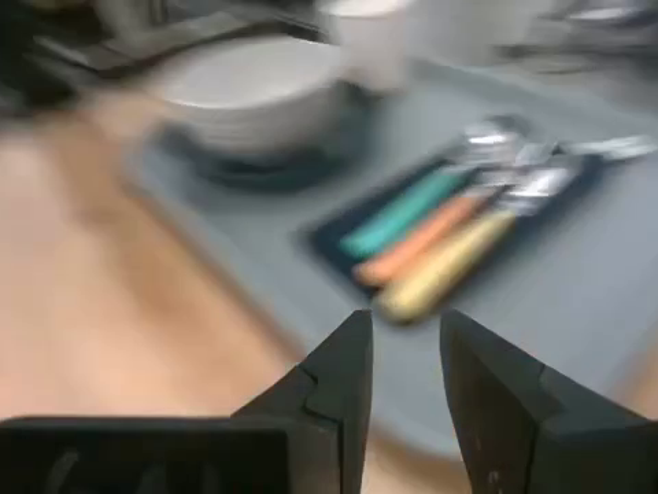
A straight line from the surface at (422, 102) to the surface at (213, 426) would be 501 mm long.
In camera coordinates, the surface at (213, 426) has a depth of 36 mm.
From where the picture was taken, the surface at (596, 83) is about 476 mm away.
The camera depth at the surface at (366, 143) is 434 mm.
Of the pair the surface at (501, 417) and the surface at (43, 294), the one farther out is the surface at (43, 294).
